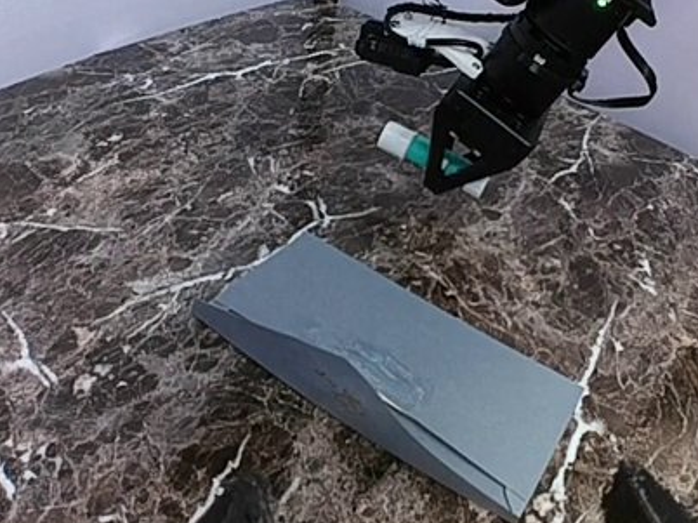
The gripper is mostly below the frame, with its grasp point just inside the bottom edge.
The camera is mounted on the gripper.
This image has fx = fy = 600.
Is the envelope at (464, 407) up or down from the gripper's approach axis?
down
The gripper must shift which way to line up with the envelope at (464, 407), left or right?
right
